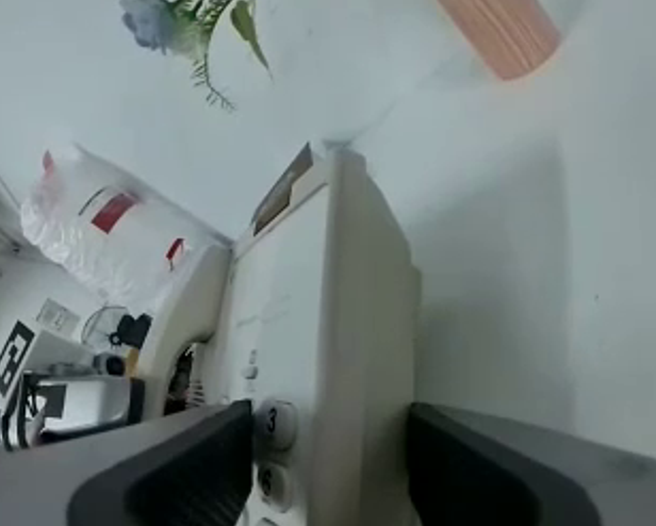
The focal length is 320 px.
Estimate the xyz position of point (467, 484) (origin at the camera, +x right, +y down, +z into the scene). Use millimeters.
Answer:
(32, 52, 63)

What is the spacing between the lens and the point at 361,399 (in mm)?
84

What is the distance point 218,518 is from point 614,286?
0.472 feet

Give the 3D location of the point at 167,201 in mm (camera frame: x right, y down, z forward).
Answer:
(-455, -174, 846)

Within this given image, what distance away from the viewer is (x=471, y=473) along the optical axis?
2.47 inches

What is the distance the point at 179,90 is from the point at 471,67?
1.485 feet

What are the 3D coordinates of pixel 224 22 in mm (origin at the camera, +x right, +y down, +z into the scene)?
(-67, -156, 174)

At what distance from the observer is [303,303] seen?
0.321ft

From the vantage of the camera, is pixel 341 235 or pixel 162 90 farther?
pixel 162 90

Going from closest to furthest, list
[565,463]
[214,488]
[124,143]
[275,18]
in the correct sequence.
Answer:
[565,463] < [214,488] < [275,18] < [124,143]

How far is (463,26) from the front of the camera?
7.00 inches

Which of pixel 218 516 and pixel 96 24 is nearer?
pixel 218 516

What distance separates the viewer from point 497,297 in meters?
0.134

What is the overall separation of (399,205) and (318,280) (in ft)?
0.559

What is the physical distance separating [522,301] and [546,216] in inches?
1.66

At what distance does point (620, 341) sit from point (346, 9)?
0.375m

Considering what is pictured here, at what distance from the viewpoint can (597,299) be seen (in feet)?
0.307

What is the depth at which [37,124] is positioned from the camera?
28.64 inches

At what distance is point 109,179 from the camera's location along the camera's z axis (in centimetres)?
79.8

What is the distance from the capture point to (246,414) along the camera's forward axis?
0.093 m

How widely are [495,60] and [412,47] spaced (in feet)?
0.510

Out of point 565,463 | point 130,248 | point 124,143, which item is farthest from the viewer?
point 130,248

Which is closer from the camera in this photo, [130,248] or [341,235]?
[341,235]
